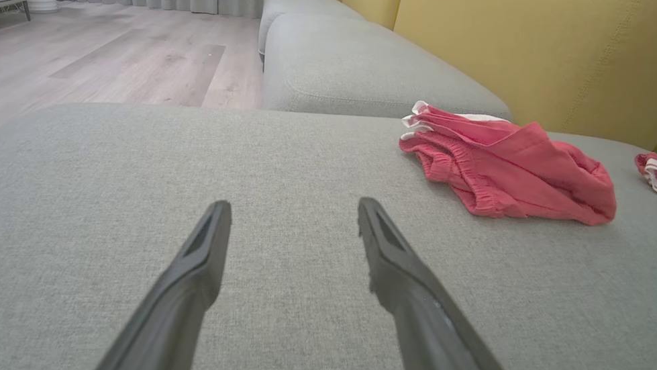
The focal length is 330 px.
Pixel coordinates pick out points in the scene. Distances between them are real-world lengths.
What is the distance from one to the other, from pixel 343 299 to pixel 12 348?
0.640ft

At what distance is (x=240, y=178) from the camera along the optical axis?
30.4 centimetres

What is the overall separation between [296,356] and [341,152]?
0.763 ft

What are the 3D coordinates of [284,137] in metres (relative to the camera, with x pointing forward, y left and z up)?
(0.391, 0.053, 0.057)

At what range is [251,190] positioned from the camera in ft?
0.960

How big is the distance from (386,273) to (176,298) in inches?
1.93

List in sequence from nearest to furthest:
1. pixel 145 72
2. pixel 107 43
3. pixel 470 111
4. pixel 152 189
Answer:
pixel 152 189, pixel 470 111, pixel 145 72, pixel 107 43

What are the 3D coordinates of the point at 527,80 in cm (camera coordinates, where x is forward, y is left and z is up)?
(82.9, -47.8, 25.3)

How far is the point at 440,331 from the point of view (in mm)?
67

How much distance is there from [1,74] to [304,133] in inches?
70.48

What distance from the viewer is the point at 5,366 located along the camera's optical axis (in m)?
0.151

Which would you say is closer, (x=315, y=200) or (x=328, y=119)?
(x=315, y=200)

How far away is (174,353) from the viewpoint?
0.195ft

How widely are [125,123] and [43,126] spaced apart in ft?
0.309

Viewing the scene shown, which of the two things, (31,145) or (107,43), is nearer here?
(31,145)

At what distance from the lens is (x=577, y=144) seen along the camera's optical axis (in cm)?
54.5

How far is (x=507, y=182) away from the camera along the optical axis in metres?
0.310

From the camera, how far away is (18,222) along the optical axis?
0.221 meters

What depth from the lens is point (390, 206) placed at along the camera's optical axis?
12.04 inches

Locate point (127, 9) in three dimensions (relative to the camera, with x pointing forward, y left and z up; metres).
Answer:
(2.982, 1.982, 1.739)

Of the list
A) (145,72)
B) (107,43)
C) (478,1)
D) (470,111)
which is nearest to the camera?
(470,111)

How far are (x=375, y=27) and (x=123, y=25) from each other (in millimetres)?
2147
